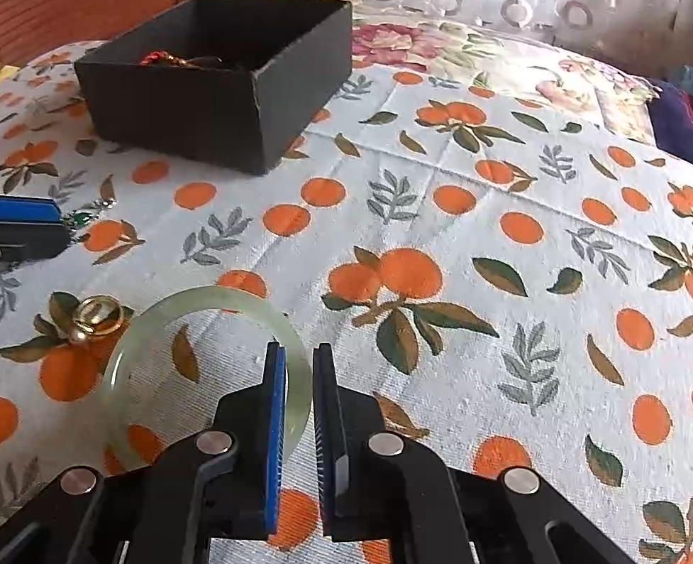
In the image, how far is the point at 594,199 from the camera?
208mm

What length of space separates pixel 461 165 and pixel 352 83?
10.7cm

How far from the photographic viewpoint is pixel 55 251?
170 mm

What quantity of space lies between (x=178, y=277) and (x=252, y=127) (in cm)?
7.5

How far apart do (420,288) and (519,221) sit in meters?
0.07

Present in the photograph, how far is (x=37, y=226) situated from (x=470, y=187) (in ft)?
0.67

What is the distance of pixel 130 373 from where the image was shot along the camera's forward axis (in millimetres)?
139

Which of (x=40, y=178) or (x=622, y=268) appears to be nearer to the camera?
(x=622, y=268)

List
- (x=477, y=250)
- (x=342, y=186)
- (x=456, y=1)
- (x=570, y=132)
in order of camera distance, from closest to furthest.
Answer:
(x=477, y=250) → (x=342, y=186) → (x=570, y=132) → (x=456, y=1)

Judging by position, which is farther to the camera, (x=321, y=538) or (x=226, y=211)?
(x=226, y=211)

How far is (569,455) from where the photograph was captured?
12.6 centimetres

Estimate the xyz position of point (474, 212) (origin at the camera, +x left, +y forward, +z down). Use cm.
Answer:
(-6.0, 19.7, -3.1)

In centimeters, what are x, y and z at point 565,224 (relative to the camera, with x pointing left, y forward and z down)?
(-10.8, 19.4, -2.6)

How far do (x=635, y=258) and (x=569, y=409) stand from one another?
0.311ft

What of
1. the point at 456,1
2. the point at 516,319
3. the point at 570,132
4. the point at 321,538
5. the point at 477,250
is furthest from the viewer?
the point at 456,1

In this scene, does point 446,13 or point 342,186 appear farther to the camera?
point 446,13

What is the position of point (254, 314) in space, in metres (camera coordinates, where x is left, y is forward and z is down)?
(0.030, 0.141, 0.011)

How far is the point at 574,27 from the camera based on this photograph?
152.6cm

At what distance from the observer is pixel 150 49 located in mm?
242

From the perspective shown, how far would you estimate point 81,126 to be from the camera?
24.6cm

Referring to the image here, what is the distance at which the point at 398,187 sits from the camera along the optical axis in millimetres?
205

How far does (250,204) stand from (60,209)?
106 millimetres

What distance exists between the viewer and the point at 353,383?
14.3 cm
